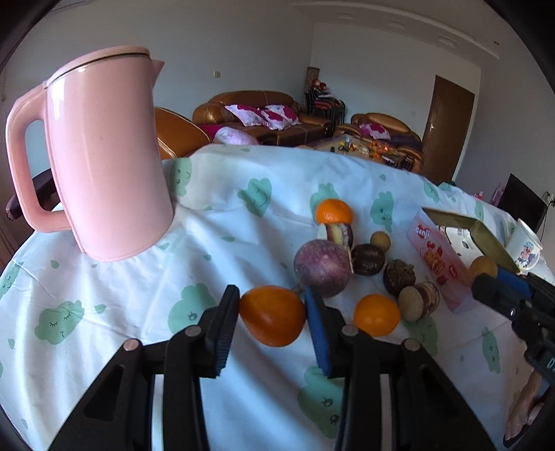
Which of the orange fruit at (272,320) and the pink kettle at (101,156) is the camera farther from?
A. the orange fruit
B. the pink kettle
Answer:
B.
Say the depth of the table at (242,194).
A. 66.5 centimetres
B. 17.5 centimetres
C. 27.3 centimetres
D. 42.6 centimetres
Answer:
C.
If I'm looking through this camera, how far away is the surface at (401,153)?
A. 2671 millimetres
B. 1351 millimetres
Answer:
A.
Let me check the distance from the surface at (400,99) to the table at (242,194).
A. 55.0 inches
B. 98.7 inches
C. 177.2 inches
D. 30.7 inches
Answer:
C.
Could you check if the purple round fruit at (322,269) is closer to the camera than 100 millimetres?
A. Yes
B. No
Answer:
B.
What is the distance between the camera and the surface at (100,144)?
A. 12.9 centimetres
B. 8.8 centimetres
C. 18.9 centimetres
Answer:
A.
